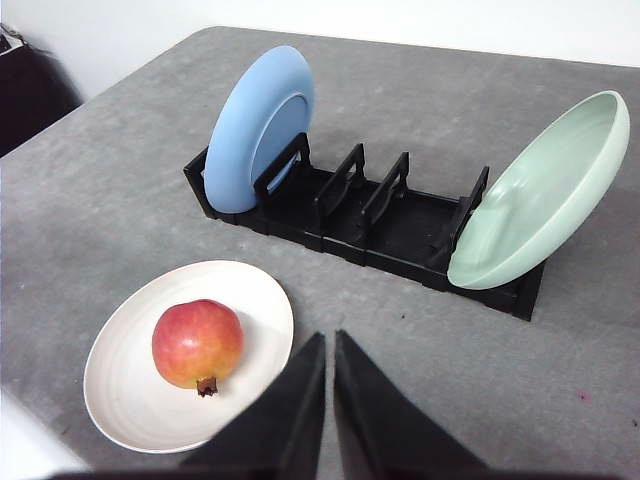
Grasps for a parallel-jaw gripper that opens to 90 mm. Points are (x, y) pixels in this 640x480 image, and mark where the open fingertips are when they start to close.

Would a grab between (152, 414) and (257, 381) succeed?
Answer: No

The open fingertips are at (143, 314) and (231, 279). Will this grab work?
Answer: No

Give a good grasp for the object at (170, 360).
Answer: [[153, 374], [239, 311]]

